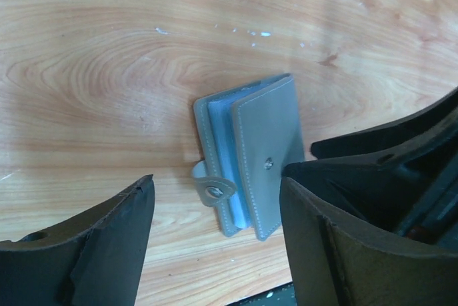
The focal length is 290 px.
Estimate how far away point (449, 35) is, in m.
0.353
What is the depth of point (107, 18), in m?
0.152
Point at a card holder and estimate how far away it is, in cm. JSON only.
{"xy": [248, 118], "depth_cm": 17.8}
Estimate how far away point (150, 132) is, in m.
0.175
